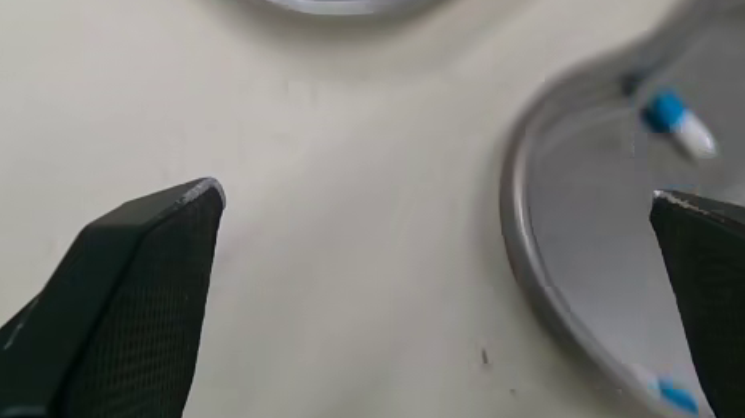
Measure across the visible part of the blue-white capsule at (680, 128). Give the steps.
True size ≈ 2.4 cm
Endpoints: (652, 100), (710, 157)
Apparent size = √((710 - 652)² + (157 - 100)²) = 81 px
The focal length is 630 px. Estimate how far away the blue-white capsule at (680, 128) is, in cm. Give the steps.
Depth = focal length × true size / apparent size = 630 × 2.4 / 81 = 18.7 cm
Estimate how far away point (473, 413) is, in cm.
14.8
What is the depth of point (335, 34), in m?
0.189
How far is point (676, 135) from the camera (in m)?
0.179
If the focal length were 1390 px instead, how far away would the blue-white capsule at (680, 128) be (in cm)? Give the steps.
Depth = focal length × true size / apparent size = 1390 × 2.4 / 81 = 41.2 cm
